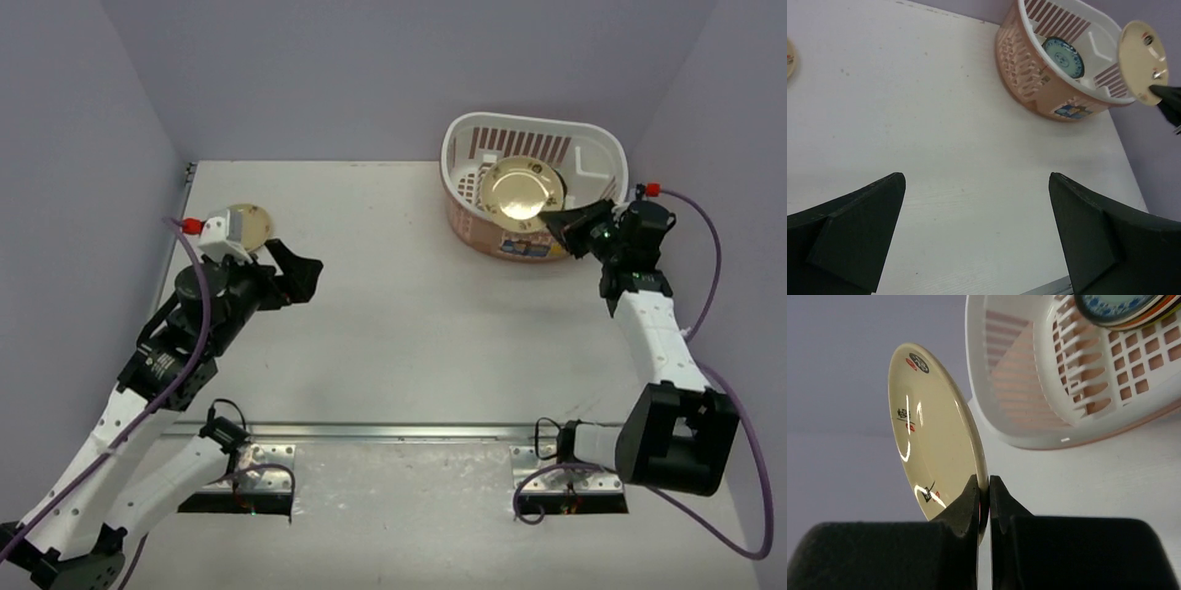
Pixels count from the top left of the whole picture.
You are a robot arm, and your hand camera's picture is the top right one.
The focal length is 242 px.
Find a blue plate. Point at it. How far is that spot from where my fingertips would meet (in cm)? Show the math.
Where the fingertips would meet: at (976, 177), depth ≈ 14.9 cm
Blue plate: at (1062, 56), depth ≈ 68.7 cm
Forward = object depth - fingertip depth = 68.7 - 14.9 = 53.8 cm
Right of the fingertips ≈ 22.8 cm
Down from the fingertips ≈ -28.7 cm
Straight-line distance = √(forward² + right² + down²) = √(53.8² + 22.8² + (-28.7)²) = 65.1 cm
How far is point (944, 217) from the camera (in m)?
0.427
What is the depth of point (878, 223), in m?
0.114
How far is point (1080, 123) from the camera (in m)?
0.701
